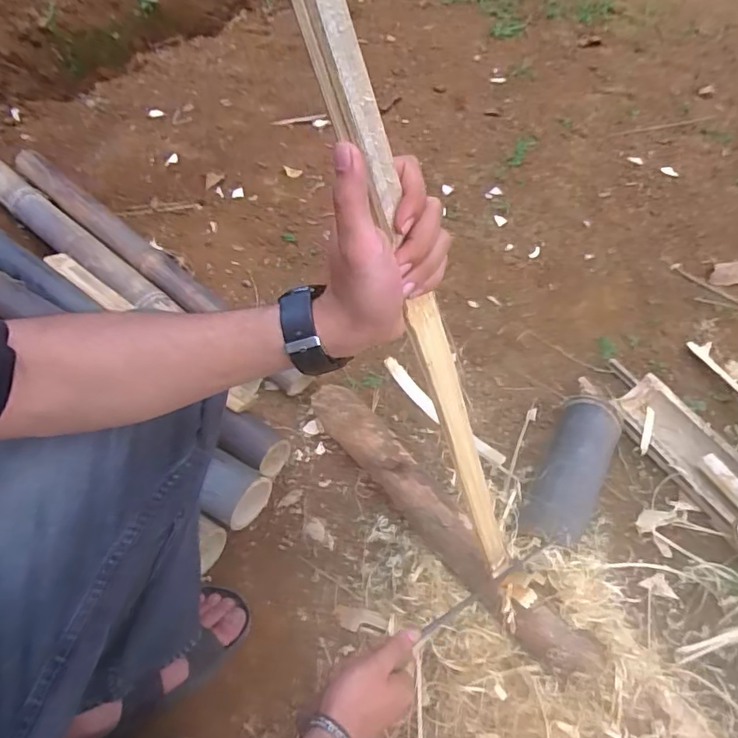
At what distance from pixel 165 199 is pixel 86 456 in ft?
3.15

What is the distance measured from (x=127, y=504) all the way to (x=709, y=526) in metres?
0.74

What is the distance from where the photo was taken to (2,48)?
1.80 meters

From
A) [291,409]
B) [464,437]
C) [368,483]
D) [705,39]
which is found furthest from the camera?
[705,39]

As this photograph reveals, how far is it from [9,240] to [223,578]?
78.0 centimetres

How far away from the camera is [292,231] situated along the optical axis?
1135 mm

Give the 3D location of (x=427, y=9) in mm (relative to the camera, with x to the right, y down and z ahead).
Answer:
(202, -1234, 1832)

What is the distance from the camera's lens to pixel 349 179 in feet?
0.92

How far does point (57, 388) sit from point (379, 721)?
39.2 cm

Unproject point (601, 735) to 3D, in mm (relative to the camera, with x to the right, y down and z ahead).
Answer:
(249, 392, 571)

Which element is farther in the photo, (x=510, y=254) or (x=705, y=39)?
(x=705, y=39)

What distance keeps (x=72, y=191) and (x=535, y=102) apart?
45.72 inches

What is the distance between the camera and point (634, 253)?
3.532 feet

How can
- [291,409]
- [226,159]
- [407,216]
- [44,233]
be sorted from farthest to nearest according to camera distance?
1. [226,159]
2. [44,233]
3. [291,409]
4. [407,216]

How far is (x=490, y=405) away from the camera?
2.867 ft

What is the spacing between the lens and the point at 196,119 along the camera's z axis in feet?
4.60

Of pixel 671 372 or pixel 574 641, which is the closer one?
pixel 574 641

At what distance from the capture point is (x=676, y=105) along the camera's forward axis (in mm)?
1393

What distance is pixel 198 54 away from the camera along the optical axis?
169.2 centimetres

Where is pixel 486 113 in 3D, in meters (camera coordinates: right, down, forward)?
(0.312, -0.682, 1.422)

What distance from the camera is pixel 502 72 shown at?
1517 mm

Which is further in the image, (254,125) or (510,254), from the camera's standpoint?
(254,125)

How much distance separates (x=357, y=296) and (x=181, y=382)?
0.14 metres
